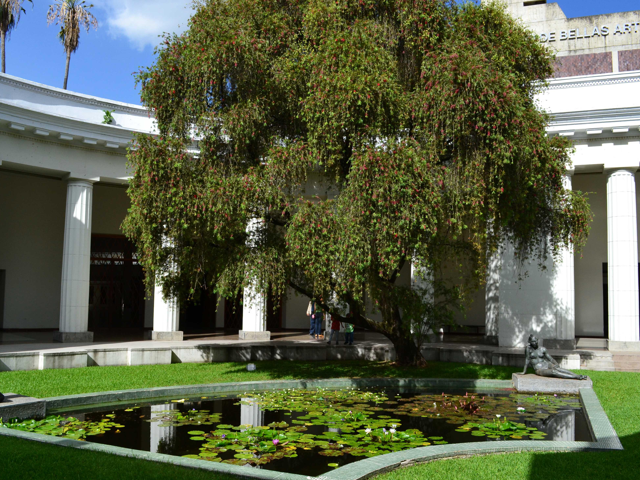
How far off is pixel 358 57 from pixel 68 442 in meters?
8.53

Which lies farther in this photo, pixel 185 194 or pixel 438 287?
pixel 438 287

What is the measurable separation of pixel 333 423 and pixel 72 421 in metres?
4.08

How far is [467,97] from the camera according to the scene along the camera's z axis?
11.5 meters

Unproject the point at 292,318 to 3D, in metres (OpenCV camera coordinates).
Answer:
(-1.44, 4.13, 31.08)

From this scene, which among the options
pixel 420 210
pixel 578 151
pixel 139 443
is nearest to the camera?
pixel 139 443

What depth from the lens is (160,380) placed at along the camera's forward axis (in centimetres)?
1382

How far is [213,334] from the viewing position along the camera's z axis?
27362 mm

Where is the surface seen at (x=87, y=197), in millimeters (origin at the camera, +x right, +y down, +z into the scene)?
(-8734, -1575, 22040)

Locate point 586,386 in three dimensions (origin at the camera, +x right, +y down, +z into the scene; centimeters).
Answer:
(564, 309, 1247)

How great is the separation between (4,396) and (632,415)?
10.4m

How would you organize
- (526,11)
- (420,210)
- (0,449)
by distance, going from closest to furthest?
1. (0,449)
2. (420,210)
3. (526,11)

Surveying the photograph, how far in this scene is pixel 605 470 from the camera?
258 inches

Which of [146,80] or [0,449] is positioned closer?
[0,449]

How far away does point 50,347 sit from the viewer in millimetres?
18940

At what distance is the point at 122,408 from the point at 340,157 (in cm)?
640

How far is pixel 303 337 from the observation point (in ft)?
83.9

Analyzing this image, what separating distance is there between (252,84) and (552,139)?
22.9ft

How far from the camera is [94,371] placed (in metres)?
15.3

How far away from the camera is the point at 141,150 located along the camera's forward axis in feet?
42.4

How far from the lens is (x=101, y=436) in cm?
829

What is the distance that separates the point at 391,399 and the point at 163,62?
875 cm
